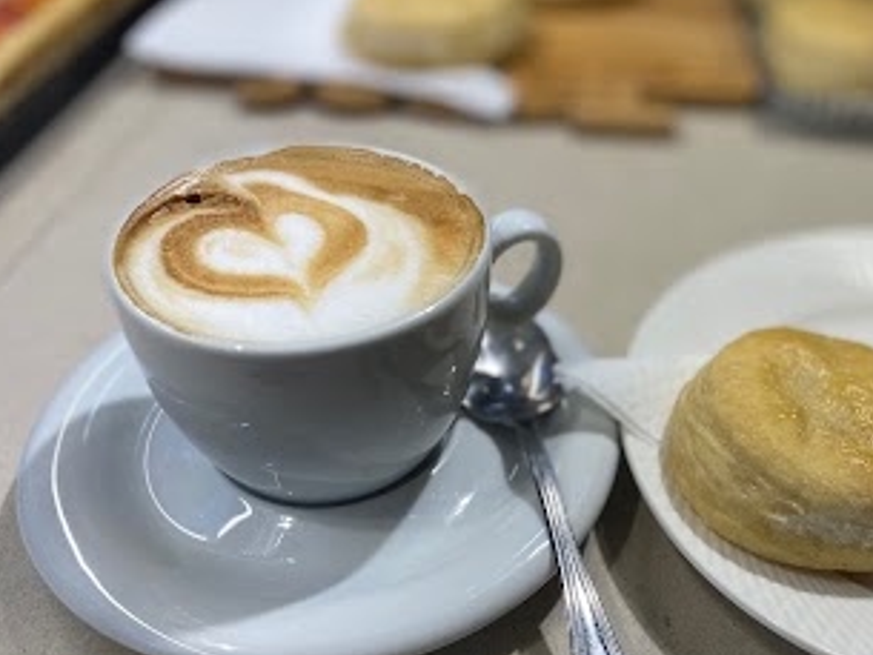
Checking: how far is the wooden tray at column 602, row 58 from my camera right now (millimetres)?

768 millimetres

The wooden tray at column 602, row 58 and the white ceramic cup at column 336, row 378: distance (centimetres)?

36 centimetres

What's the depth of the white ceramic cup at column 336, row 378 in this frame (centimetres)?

45 centimetres

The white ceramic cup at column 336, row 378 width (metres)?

0.09 metres

